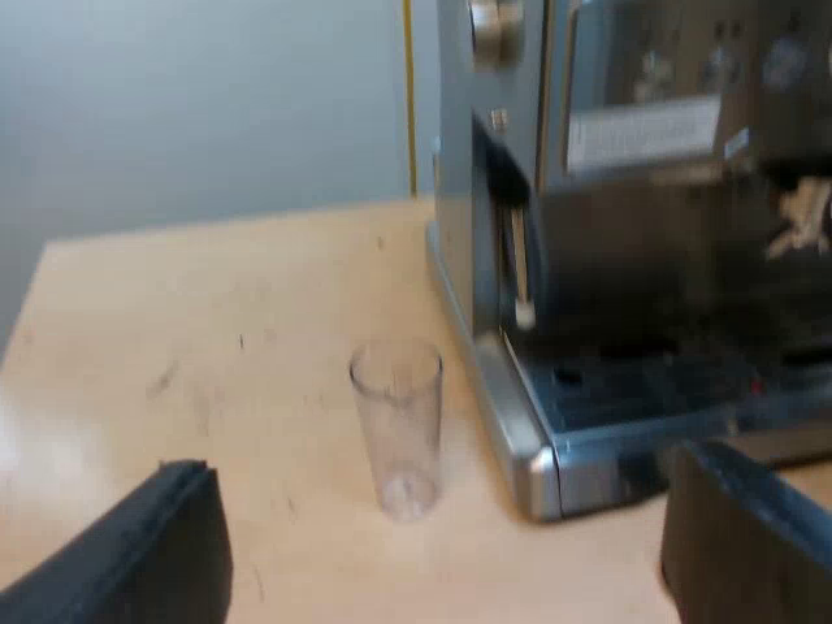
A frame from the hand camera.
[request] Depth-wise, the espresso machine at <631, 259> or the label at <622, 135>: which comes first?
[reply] the label
